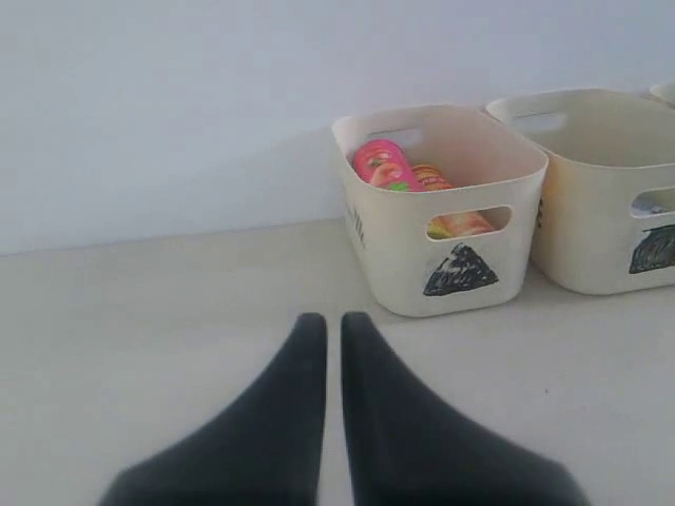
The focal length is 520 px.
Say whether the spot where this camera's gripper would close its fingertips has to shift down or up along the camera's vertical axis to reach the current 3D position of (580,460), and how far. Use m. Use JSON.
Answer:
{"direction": "down", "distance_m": 0.122}

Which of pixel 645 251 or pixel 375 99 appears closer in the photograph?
pixel 645 251

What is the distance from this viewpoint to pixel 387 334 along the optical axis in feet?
1.560

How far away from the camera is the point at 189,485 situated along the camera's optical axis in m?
0.052

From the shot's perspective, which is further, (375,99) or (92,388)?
(375,99)

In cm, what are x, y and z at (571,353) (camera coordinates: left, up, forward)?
(-19.7, -10.4, 43.8)

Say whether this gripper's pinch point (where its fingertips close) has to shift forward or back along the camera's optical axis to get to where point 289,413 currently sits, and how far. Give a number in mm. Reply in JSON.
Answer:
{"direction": "back", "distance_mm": 47}

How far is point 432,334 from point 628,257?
0.197m

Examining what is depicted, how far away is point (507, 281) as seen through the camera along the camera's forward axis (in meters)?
0.492

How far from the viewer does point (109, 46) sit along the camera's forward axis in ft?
1.853

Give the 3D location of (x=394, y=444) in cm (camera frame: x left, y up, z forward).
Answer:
(-0.7, -2.6, 6.4)

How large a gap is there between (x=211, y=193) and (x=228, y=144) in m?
0.070

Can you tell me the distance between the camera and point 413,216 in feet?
1.425

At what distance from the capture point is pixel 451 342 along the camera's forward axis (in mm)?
461

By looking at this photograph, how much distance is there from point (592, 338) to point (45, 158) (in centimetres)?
61.3

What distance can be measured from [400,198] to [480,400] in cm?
16.9

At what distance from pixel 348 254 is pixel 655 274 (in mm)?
310

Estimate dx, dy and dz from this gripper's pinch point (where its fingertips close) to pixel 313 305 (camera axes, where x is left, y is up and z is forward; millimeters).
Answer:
(23, -44, 403)

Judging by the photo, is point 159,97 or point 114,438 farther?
point 159,97

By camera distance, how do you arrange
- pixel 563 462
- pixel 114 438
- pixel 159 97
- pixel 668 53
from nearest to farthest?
pixel 563 462 → pixel 114 438 → pixel 159 97 → pixel 668 53

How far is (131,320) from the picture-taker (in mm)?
525

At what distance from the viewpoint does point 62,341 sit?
50.4 cm

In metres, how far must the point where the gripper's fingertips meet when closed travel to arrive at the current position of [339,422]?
0.295

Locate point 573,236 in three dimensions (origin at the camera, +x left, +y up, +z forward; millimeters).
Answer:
(-225, -7, 493)

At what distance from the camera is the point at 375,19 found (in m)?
0.585

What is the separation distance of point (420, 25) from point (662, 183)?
0.303 meters

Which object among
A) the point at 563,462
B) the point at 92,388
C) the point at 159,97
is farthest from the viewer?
the point at 159,97
